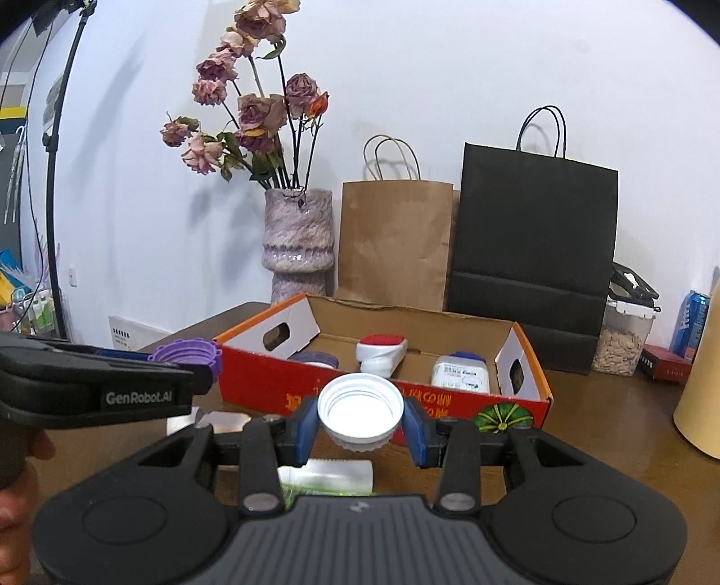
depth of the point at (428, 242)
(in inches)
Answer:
20.9
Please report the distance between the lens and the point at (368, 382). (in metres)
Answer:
0.153
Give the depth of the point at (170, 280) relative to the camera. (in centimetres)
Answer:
85.8
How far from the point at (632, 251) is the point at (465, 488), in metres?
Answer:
0.659
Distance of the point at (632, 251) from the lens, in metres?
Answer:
0.467
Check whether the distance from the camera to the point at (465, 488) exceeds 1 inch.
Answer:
yep
